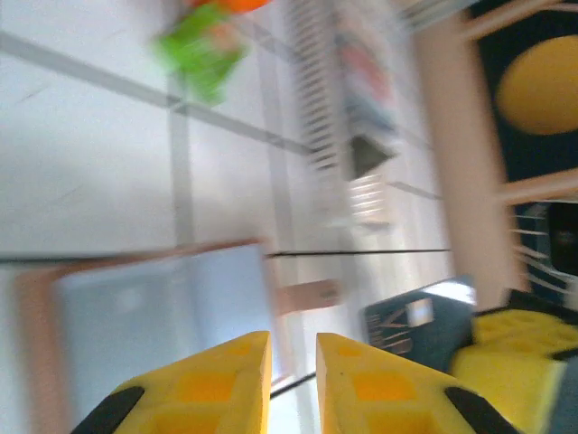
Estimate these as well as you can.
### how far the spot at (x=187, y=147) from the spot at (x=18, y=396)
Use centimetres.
15.6 centimeters

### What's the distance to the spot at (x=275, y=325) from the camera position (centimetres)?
26.1 centimeters

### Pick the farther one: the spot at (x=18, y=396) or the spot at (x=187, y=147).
the spot at (x=187, y=147)

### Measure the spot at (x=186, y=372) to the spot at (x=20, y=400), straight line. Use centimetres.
12.1 centimeters

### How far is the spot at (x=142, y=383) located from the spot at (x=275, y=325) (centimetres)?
20.2 centimeters

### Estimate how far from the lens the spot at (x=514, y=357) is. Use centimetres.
14.7 centimeters

